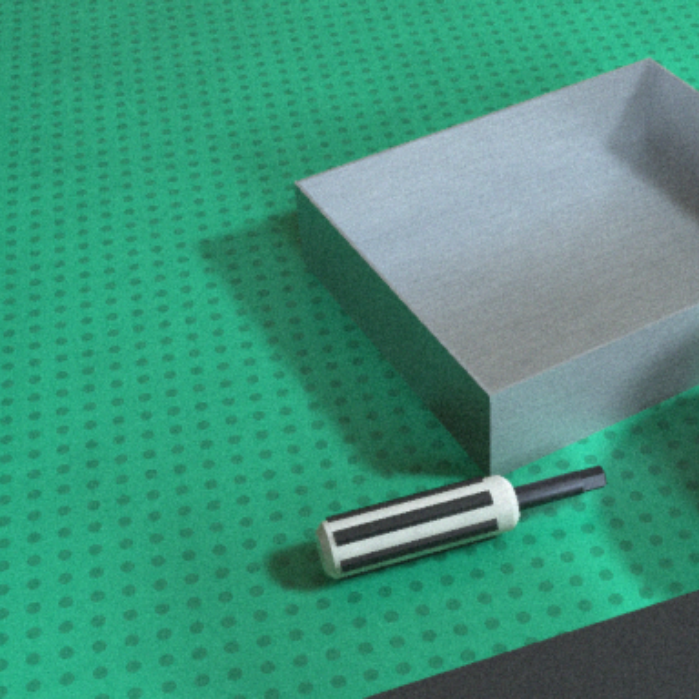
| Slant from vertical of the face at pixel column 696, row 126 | 0 degrees |
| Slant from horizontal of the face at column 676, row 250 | 0 degrees |
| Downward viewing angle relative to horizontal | 41 degrees |
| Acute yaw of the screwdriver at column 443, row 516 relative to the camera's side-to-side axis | 15 degrees |
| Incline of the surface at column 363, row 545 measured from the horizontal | 54 degrees |
